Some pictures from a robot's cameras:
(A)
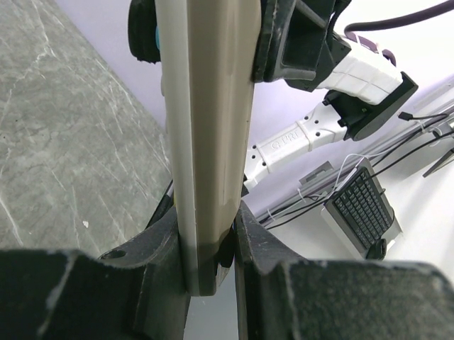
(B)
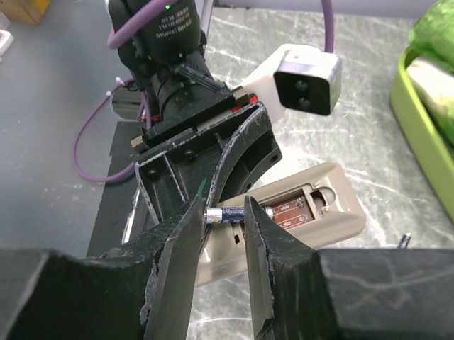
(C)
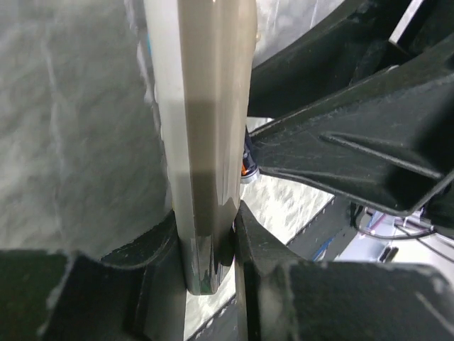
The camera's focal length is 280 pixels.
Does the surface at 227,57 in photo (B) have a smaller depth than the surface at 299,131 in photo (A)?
no
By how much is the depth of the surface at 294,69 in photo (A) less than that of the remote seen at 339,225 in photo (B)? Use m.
0.057 m
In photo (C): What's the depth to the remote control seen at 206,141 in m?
about 0.064 m
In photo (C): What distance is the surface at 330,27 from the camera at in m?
about 0.128 m
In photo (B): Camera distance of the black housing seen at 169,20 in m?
about 0.203 m
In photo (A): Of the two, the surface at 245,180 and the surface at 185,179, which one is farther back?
the surface at 245,180
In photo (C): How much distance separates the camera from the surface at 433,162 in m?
about 0.107 m
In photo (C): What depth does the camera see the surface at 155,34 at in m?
about 0.051 m
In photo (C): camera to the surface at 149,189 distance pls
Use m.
about 0.133 m
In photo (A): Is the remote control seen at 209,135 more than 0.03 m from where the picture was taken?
yes
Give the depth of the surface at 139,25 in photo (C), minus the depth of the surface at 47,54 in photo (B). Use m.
-0.434 m
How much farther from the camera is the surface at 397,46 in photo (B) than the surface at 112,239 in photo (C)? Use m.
0.425 m
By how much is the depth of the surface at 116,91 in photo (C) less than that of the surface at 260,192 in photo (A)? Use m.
0.741 m
